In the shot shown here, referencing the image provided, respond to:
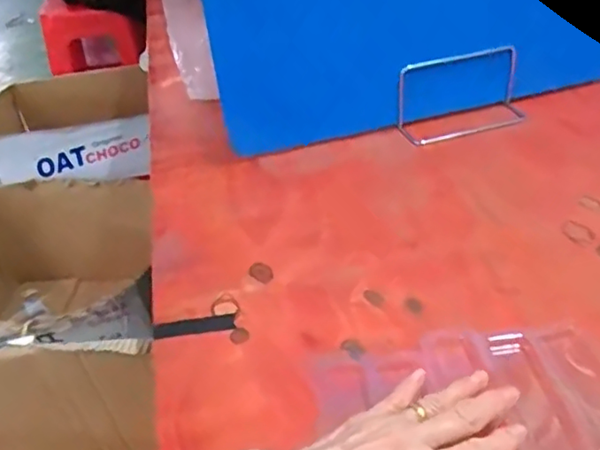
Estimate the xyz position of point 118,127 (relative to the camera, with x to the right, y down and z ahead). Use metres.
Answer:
(-0.487, -0.262, 1.536)

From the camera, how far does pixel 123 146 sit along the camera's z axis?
1546mm

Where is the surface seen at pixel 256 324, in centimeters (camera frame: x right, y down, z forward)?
(-3.6, 8.2, 47.5)

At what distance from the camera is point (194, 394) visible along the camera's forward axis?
16.71 inches

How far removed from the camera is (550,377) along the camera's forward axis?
1.338ft

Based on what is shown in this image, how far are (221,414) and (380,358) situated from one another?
0.12m

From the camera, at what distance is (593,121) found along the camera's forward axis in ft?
2.34

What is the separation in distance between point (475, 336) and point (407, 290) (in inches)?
2.84

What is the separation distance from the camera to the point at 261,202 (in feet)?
2.06

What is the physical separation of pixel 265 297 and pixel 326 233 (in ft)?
0.34

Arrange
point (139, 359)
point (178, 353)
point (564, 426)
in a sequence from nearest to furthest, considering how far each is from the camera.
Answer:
point (564, 426), point (178, 353), point (139, 359)

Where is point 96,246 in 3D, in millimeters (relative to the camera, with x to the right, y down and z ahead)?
(-569, 61, 1602)

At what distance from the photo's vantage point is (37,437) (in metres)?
0.62

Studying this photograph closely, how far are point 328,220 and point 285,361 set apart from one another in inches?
7.25

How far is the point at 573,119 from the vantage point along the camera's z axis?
0.71 metres

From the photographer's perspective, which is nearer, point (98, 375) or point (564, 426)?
point (564, 426)

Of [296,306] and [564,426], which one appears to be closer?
[564,426]

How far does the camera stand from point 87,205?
153.6cm

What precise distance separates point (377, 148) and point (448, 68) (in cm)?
13.2

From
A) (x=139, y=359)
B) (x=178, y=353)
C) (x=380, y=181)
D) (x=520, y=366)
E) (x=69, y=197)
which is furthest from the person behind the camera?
(x=69, y=197)

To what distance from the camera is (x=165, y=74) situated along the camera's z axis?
992mm

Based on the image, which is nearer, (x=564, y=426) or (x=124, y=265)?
(x=564, y=426)

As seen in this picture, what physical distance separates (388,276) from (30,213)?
4.193 feet
